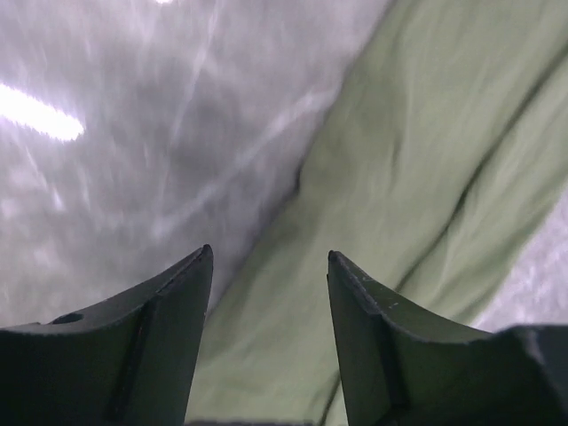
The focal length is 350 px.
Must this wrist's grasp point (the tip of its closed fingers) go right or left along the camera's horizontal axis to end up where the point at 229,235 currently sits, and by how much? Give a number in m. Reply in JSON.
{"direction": "left", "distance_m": 0.025}

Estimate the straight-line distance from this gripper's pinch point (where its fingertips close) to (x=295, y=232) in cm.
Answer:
6.7

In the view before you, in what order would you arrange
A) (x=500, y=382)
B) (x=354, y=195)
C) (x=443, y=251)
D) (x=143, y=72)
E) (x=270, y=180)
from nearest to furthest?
1. (x=500, y=382)
2. (x=143, y=72)
3. (x=270, y=180)
4. (x=354, y=195)
5. (x=443, y=251)

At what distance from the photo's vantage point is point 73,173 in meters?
0.156

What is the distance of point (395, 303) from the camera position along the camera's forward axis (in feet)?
0.293

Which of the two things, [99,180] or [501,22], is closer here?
[99,180]

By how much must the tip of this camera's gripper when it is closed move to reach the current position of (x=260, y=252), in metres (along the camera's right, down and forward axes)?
(-0.008, 0.005, 0.062)

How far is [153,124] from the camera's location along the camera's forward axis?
16.0cm

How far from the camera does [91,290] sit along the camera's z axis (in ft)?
0.598

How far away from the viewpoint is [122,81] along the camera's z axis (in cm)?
14.8

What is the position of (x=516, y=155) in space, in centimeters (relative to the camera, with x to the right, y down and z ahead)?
(17.6, -4.5, 25.9)

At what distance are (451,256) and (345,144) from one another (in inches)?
5.84

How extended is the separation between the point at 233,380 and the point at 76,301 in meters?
0.125

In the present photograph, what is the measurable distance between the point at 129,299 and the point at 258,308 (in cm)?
14.8

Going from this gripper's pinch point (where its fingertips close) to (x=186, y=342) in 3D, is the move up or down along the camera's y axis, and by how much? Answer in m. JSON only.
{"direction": "down", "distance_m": 0.023}

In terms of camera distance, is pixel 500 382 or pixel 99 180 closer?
pixel 500 382

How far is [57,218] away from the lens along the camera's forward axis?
0.529ft

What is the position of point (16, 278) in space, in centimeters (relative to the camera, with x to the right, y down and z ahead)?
(-12.8, 3.0, 16.5)

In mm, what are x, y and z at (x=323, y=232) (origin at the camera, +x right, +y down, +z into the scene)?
(26, 11, 223)

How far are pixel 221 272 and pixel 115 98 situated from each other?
108mm

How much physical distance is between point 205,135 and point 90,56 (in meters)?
0.056

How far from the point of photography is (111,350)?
0.064 meters

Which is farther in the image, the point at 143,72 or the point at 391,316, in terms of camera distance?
the point at 143,72

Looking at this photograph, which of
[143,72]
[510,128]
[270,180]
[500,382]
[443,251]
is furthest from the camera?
[443,251]

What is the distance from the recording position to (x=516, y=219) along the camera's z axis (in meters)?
0.293

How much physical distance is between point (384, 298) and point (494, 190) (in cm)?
22.5

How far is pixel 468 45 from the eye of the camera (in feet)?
0.668
